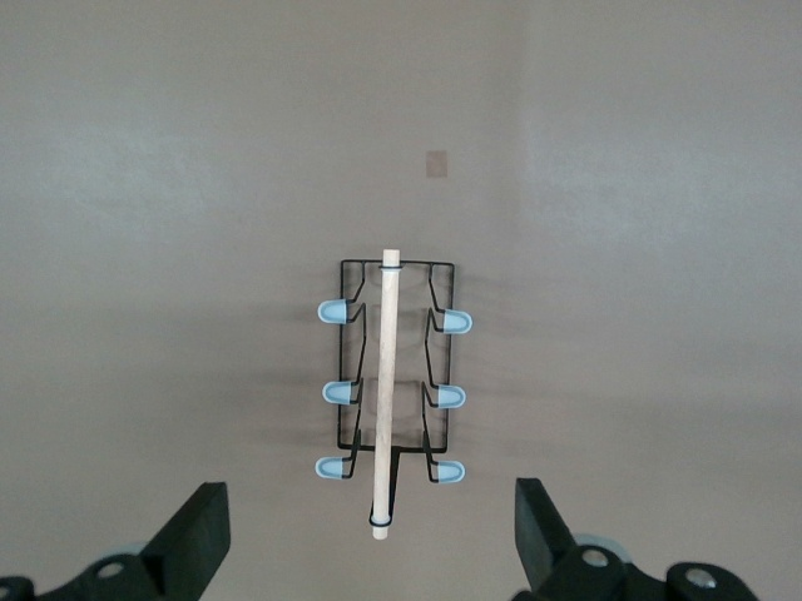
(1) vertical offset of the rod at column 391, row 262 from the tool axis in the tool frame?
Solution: It's 3.0 inches up in the gripper's frame.
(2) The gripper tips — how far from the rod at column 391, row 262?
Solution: The gap is 9.9 inches.
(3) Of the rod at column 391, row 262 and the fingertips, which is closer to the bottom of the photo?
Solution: The fingertips are closer to the bottom edge than the rod at column 391, row 262.
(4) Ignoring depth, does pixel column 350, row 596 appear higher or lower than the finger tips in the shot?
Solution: In the shot, pixel column 350, row 596 appears lower than the finger tips.
